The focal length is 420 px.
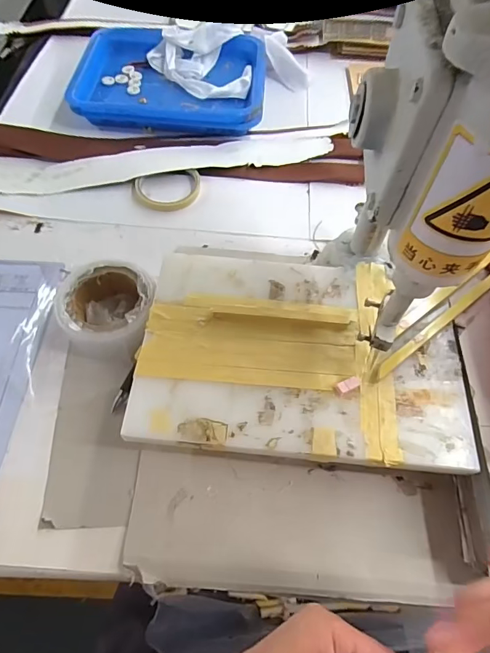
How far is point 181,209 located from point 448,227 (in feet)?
1.314

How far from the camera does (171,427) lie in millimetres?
355

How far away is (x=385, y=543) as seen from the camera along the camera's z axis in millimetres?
373

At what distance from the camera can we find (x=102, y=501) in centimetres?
38.1

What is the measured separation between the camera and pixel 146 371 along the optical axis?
0.380 meters

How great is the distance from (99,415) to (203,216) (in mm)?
288

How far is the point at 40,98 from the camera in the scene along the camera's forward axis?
0.637 metres

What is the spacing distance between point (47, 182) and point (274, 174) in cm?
30.7

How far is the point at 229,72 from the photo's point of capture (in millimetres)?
688

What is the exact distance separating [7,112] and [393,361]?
0.620 meters

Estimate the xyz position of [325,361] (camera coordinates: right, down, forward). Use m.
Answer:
(0.074, 0.032, 0.388)

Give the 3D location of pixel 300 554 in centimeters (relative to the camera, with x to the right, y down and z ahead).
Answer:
(4.8, 19.9, 36.4)

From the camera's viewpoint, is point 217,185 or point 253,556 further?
point 217,185

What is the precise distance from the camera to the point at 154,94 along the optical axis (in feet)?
2.106

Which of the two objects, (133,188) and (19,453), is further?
(133,188)

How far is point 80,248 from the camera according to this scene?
515 mm

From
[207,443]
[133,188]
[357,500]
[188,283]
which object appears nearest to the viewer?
[207,443]

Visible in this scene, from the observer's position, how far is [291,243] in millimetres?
540

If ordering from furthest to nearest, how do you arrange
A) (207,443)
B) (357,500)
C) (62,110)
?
(62,110), (357,500), (207,443)

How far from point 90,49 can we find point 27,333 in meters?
0.493

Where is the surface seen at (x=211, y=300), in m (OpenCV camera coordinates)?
(-0.034, -0.026, 0.419)

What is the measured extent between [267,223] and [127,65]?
0.367m

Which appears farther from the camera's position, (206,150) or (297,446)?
(206,150)
